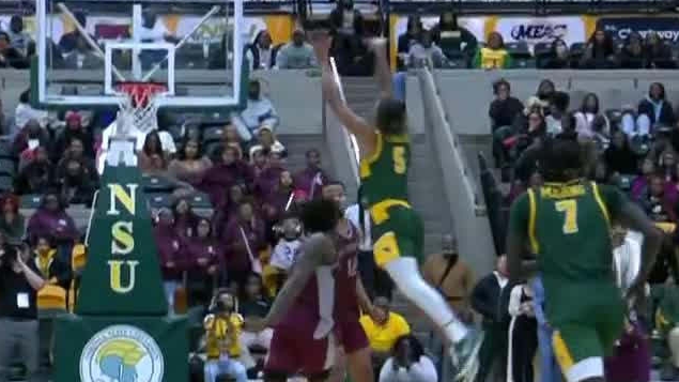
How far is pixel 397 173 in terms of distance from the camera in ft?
42.4

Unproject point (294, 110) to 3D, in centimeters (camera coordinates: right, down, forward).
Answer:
(-64, -115, 2859)

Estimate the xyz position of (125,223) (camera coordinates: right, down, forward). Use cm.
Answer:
(-216, 32, 2015)

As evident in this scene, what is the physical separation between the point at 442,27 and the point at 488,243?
20.1 feet

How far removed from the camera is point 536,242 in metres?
10.7

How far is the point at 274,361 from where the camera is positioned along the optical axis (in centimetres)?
1333

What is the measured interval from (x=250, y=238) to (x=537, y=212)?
13006mm

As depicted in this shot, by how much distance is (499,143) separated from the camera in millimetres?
26295

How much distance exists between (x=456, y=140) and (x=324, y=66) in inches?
566

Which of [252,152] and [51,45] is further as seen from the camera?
[252,152]

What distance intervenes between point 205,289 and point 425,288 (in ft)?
34.1

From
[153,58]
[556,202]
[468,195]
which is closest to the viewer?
[556,202]

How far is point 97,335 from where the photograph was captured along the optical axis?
20174 millimetres

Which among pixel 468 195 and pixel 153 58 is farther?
pixel 468 195

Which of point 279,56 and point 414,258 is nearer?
point 414,258

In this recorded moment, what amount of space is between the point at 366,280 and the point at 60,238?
11.8 feet

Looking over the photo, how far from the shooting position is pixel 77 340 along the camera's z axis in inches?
793

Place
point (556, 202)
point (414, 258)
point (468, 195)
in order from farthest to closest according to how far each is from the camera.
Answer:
point (468, 195)
point (414, 258)
point (556, 202)

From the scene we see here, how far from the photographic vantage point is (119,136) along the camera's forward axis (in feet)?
66.4

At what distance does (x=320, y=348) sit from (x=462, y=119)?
50.0 feet

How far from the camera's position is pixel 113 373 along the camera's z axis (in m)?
20.1

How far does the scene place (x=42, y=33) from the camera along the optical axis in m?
19.9

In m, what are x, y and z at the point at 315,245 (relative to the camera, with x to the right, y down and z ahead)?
(-0.15, 0.35, 12.92)
